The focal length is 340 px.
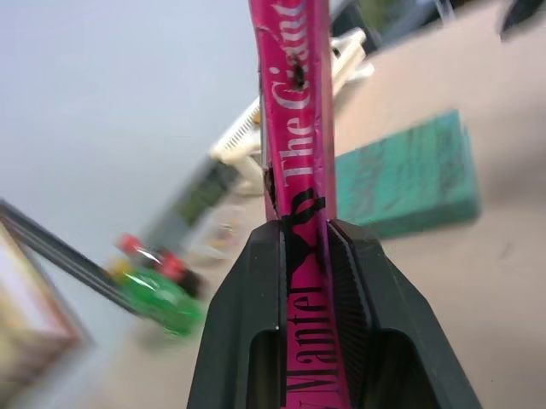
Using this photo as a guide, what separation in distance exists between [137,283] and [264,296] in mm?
448

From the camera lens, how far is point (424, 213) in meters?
0.34

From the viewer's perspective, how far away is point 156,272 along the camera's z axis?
1.600ft

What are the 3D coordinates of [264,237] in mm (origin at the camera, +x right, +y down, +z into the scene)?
(-2, 8, 83)

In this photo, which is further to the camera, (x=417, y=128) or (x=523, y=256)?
(x=417, y=128)

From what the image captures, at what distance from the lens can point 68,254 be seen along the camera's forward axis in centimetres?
73.5

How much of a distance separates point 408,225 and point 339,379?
0.29 metres

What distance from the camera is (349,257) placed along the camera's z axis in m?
0.07

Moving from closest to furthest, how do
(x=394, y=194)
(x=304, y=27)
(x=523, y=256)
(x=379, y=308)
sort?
(x=379, y=308), (x=304, y=27), (x=523, y=256), (x=394, y=194)

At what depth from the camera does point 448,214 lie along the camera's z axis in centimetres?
33.3

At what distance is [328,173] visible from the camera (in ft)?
0.30

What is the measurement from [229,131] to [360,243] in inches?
28.76

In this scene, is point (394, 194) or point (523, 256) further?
point (394, 194)

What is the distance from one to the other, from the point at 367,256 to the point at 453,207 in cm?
29.7

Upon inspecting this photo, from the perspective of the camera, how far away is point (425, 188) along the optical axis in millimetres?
355

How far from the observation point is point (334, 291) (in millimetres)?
86

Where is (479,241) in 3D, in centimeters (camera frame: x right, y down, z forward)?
(18.9, 3.4, 30.6)

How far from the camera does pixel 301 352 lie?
9.4cm

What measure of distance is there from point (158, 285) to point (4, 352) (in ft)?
0.90

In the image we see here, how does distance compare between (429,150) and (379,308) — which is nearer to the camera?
(379,308)

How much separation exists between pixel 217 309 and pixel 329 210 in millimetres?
41

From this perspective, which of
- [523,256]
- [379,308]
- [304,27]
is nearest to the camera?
[379,308]

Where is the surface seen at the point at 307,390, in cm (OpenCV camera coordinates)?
(1.0, 5.3, 9.5)
